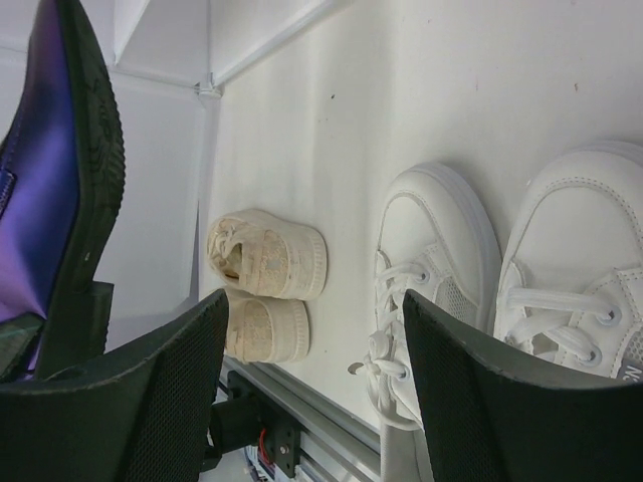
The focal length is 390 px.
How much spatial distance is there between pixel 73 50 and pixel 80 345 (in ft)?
0.692

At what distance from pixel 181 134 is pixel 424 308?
61.5 centimetres

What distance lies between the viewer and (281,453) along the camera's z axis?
47.9cm

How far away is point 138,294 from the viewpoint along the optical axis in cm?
70.0

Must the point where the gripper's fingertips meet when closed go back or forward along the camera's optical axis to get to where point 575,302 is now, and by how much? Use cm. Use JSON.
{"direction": "forward", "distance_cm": 1.9}

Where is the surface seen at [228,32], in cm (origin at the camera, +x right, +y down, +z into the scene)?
(-13.7, -31.5, 58.6)

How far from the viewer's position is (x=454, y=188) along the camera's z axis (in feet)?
0.839

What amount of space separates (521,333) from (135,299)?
67.3cm

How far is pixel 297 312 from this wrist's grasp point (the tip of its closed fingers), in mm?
292

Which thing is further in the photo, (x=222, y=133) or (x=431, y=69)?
(x=222, y=133)

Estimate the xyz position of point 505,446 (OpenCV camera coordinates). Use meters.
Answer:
(0.032, 0.035, 0.066)

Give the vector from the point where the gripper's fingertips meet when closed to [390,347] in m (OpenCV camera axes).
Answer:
(0.044, 0.042, 0.083)

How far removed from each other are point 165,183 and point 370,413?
1.632 feet

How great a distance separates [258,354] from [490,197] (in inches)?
11.20

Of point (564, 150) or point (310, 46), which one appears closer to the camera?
point (564, 150)

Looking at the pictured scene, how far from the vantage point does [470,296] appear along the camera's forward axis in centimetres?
23.5

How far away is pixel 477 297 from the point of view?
237 mm

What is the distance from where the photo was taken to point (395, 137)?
333mm

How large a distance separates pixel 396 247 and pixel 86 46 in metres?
0.252

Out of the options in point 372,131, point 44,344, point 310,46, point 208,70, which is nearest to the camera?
point 44,344

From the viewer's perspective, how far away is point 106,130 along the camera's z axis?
276 mm

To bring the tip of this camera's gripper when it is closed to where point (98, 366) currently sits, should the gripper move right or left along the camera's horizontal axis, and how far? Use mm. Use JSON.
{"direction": "left", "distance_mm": 44}

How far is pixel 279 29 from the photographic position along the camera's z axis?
465mm

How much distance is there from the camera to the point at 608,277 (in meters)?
0.167

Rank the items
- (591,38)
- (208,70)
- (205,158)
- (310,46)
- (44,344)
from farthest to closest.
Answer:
(205,158) → (208,70) → (310,46) → (44,344) → (591,38)

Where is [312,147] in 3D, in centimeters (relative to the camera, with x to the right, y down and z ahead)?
(-0.8, -10.5, 43.3)

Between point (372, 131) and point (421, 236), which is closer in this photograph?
point (421, 236)
